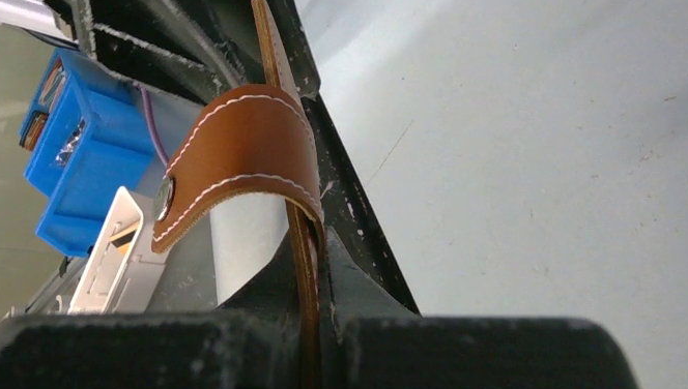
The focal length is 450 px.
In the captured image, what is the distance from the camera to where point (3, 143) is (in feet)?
4.071

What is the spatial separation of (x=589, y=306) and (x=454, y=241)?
0.099 metres

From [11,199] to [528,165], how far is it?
61.80 inches

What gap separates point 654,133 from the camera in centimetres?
28.7

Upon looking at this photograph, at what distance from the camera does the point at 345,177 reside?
44.0cm

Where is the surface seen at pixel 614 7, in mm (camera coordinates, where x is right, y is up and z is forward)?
(187, 129, 314)

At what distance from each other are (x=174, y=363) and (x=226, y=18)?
0.200 m

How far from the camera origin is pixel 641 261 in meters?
0.280

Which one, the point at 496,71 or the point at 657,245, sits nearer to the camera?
the point at 657,245

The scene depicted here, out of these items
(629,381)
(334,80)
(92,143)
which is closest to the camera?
(629,381)

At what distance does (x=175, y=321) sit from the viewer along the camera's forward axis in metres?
0.034

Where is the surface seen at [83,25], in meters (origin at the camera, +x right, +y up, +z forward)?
(-0.104, 0.067, 0.168)

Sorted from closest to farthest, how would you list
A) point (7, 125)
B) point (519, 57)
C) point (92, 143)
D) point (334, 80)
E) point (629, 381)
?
point (629, 381), point (519, 57), point (334, 80), point (92, 143), point (7, 125)

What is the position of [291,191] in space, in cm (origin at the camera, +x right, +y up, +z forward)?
(-0.9, 0.1, 8.0)

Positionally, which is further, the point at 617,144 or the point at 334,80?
the point at 334,80

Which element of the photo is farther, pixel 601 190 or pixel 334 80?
pixel 334 80

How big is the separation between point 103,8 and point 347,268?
141mm

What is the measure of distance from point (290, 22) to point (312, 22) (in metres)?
0.346

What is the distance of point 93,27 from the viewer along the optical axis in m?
0.165

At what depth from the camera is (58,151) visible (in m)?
0.720

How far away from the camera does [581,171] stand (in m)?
0.308

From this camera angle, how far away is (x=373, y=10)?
0.454m

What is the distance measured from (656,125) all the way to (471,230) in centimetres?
13.5
